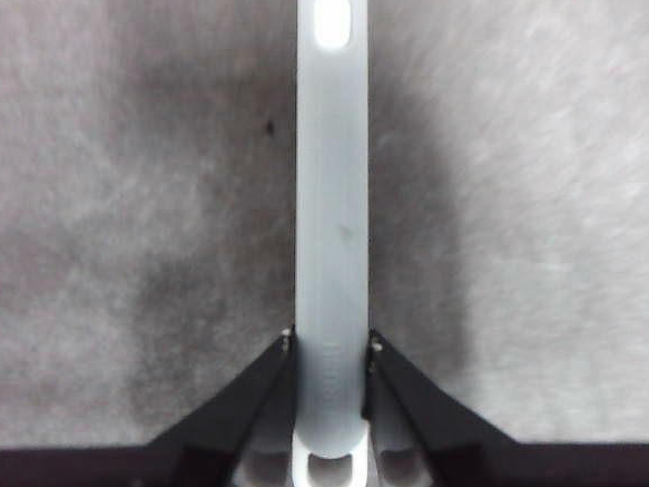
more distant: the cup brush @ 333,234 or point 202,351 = point 202,351
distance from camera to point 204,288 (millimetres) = 141
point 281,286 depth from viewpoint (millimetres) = 144
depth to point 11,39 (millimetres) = 145
